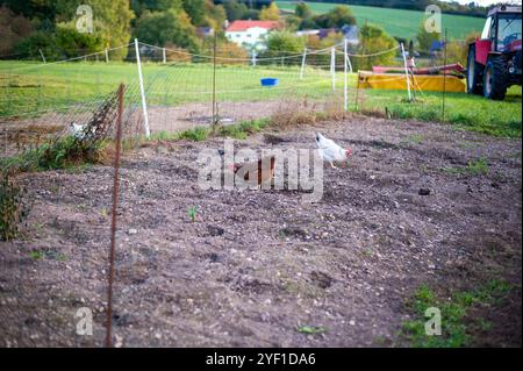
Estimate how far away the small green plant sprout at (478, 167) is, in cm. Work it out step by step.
Edge pixels: (466, 167), (488, 167)
True size ≈ 29.3 cm
Size in the image = 488 − 466 = 22 px
Focal length ≈ 510 px
Distance = focal length × true size / size in the image = 510 × 29.3 / 22 = 679.2 cm
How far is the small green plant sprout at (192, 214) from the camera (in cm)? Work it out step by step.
Edge pixels: (193, 205), (193, 221)
True size ≈ 15.0 cm
Size in the image = 221 − 205 = 16 px
Distance = focal length × true size / size in the image = 510 × 15.0 / 16 = 478.1 cm
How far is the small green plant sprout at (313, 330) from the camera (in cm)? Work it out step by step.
Edge pixels: (297, 330), (325, 330)
True size ≈ 16.9 cm
Size in the image = 325 − 297 = 28 px
Distance = focal length × true size / size in the image = 510 × 16.9 / 28 = 307.8 cm
